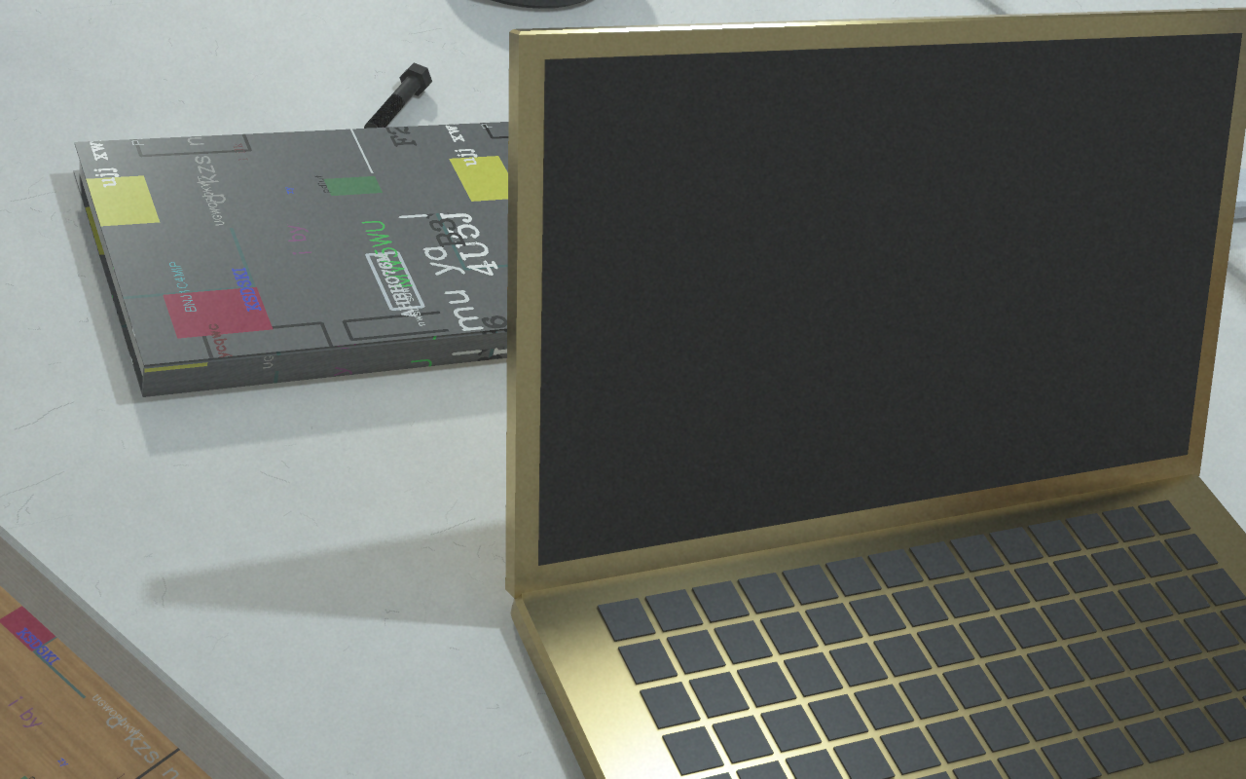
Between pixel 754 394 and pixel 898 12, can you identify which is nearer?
pixel 754 394

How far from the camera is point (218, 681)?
588mm

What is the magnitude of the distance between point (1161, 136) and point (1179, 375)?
10.3cm

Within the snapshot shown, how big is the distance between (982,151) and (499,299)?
0.204 m

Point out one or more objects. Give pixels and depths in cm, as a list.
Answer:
- book (302, 251): 73.1 cm

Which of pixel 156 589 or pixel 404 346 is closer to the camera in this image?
pixel 156 589

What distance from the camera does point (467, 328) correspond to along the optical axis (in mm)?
720

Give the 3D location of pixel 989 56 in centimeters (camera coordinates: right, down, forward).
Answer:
(13.3, -12.1, 65.3)

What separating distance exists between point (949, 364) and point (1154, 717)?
0.491ft

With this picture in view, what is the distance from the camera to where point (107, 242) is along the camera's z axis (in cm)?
70.8

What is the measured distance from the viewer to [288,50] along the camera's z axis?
0.863 metres

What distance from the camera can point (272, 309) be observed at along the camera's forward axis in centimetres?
70.2

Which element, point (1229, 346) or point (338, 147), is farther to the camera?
point (1229, 346)

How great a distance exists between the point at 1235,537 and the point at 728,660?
0.803 ft

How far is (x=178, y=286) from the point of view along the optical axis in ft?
2.294

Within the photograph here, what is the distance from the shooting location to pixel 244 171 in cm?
76.1

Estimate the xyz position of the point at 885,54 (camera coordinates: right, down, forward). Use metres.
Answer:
(0.092, -0.118, 0.632)

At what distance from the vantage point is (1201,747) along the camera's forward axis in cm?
64.7
